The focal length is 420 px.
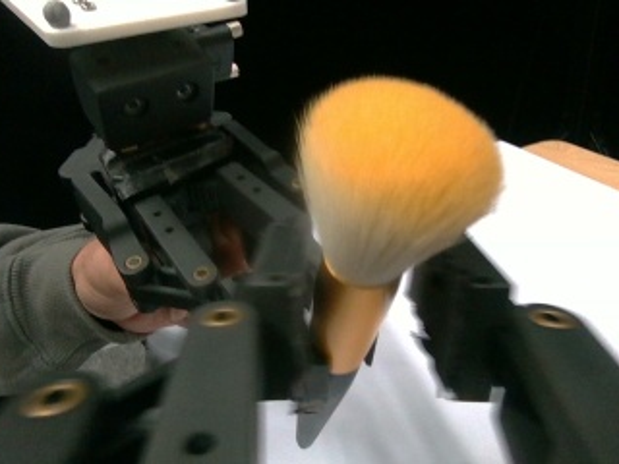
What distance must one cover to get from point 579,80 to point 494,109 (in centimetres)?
26.3

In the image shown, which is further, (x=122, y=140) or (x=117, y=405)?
(x=122, y=140)

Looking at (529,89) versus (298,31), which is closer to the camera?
(298,31)

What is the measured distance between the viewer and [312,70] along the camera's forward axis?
3.482 feet

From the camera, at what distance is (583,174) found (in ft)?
1.710

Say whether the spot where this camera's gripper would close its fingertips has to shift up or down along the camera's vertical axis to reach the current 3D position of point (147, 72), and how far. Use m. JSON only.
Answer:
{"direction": "up", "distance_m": 0.063}

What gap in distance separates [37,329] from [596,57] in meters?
1.541

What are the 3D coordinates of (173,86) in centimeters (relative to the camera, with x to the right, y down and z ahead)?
(-5.1, -5.5, 15.8)

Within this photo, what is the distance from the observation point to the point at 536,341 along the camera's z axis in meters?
0.066

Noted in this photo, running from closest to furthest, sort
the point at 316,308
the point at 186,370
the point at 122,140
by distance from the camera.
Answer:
the point at 186,370
the point at 316,308
the point at 122,140

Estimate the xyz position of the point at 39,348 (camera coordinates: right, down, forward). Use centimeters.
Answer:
(-15.6, 6.8, 24.6)

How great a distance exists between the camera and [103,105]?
14.6 centimetres

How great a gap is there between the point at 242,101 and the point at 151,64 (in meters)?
0.918

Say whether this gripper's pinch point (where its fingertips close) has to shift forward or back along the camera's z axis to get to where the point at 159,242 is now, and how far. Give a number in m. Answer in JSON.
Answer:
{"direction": "forward", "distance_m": 0.031}

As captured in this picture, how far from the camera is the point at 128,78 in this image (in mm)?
147

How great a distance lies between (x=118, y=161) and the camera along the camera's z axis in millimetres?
162

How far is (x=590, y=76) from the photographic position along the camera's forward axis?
1.272 meters

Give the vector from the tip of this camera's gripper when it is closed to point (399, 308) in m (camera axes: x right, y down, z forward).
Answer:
(0.064, 0.057, 0.237)

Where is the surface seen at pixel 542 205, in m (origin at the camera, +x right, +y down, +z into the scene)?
(0.251, -0.028, 0.444)

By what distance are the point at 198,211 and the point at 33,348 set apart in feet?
0.499

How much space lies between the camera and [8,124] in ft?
2.796

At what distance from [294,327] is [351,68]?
1.120 m

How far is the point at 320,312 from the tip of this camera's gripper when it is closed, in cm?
2.1

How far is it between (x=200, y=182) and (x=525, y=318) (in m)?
0.137

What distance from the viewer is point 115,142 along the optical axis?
0.160 meters

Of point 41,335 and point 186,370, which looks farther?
point 41,335

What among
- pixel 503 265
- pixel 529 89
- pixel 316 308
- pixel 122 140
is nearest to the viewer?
pixel 316 308
